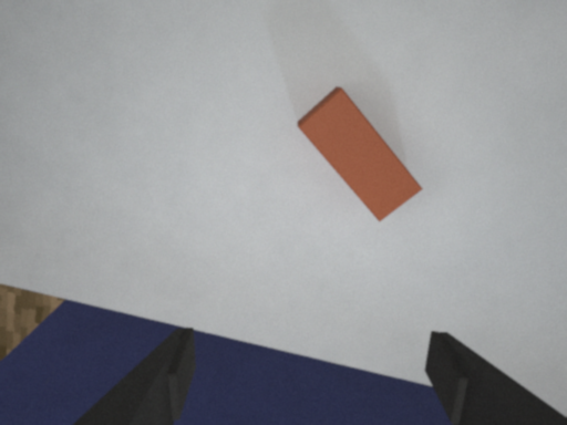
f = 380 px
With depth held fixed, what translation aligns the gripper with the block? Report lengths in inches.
right: 1.9in, then up: 1.1in

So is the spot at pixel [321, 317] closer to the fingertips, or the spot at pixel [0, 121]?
the spot at pixel [321, 317]

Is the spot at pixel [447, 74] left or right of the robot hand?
right

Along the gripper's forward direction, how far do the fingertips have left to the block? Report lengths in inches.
7.4in

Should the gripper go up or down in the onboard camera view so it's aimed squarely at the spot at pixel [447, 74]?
up

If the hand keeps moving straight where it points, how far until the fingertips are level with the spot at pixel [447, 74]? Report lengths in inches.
8.9in

